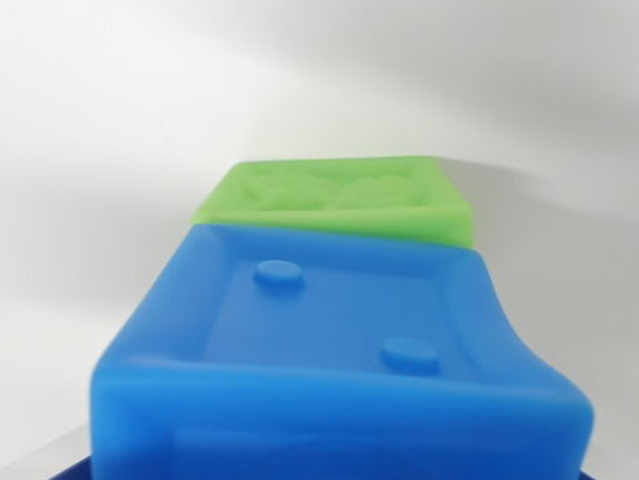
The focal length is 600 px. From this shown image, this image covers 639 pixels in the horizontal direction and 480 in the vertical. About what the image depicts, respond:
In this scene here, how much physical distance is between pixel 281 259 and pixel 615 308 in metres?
0.116

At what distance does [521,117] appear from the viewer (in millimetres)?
158

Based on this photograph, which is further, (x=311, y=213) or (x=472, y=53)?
(x=472, y=53)

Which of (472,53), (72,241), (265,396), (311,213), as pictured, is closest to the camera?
(265,396)

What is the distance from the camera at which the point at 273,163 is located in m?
0.160

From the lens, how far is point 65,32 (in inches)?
6.14

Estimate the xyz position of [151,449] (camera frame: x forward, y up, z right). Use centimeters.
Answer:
(7.3, -2.5, -2.0)

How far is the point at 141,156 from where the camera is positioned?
16.5cm

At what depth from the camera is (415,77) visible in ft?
0.511

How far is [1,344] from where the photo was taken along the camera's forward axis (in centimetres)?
18.5

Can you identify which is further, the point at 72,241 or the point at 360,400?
the point at 72,241

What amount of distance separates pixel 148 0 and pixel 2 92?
0.151ft

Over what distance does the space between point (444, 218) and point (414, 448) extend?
0.173 ft

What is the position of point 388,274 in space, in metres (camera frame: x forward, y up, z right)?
(0.104, -0.006, 0.012)

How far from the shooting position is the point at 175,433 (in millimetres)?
72

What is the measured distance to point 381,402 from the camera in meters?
0.070

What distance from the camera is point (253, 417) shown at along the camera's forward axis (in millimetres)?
71

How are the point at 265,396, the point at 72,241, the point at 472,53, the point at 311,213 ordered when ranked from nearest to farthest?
the point at 265,396, the point at 311,213, the point at 472,53, the point at 72,241

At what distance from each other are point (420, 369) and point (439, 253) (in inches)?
1.51

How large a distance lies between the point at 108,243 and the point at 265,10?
77 mm

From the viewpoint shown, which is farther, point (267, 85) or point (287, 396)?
point (267, 85)

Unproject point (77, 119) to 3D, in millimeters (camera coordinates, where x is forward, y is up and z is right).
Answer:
(163, 32, -64)

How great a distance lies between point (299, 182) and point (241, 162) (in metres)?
0.028
